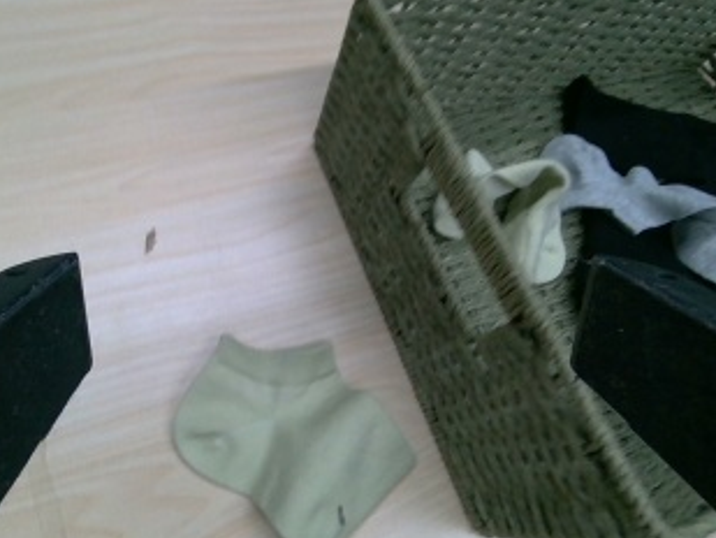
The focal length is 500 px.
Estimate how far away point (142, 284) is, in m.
0.29
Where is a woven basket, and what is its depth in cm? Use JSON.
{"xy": [457, 66], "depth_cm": 32.5}
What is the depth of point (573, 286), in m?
0.33
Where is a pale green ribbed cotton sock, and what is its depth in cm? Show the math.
Location: (286, 437)
Edge pixels: (207, 364), (378, 499)
Apparent size = √((378 - 207)² + (499 - 364)²) = 218 px
Actual size ≈ 11.5 cm
Depth = focal length × actual size / apparent size = 500 × 11.5 / 218 = 26.4 cm
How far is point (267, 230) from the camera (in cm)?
31.4
